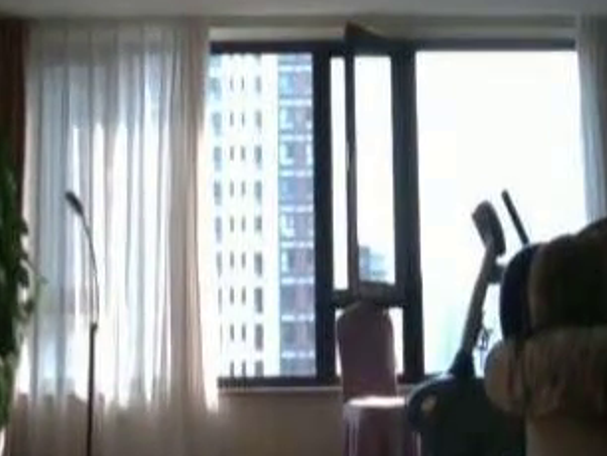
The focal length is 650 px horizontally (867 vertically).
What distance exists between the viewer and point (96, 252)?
408.1cm

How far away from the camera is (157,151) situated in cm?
421.9

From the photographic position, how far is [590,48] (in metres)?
4.548

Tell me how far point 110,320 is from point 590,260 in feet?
9.268

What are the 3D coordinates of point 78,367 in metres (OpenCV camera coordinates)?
(-1.412, 0.653, 3.919)

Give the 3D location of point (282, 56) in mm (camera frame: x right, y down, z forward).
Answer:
(-158, -895, 4554)

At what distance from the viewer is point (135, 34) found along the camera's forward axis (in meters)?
4.336

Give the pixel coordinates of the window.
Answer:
(395, 207)

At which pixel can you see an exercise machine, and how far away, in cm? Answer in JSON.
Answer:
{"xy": [465, 371], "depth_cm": 339.4}

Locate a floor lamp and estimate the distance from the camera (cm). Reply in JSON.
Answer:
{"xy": [90, 334], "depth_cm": 395.8}

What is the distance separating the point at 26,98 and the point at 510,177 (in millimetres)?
3290

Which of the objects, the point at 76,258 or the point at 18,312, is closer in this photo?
the point at 18,312

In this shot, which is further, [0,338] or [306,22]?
[306,22]

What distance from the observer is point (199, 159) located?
4.194 metres

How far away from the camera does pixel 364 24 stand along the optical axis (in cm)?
445.6

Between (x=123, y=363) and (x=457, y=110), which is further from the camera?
(x=457, y=110)

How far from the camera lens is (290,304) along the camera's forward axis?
4321 millimetres

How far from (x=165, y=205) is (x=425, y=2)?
1927 millimetres

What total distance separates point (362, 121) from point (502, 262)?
1.353 metres

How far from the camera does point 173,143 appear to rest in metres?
4.228
